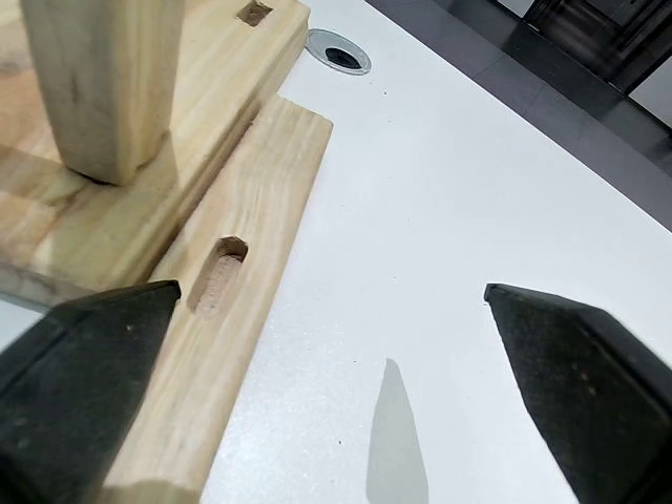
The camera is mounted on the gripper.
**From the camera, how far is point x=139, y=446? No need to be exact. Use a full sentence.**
The distance from the camera to point x=139, y=446 is 8cm.

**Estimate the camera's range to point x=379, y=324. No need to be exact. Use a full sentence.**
The range from the camera to point x=379, y=324 is 14cm.

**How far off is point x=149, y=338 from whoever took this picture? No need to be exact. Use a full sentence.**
The distance from the camera to point x=149, y=338 is 8cm.

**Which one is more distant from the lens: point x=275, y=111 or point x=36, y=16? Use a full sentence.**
When point x=275, y=111 and point x=36, y=16 are compared by camera distance, the farther is point x=275, y=111.

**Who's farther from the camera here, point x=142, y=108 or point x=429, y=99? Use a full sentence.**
Looking at point x=142, y=108 and point x=429, y=99, the one further back is point x=429, y=99.

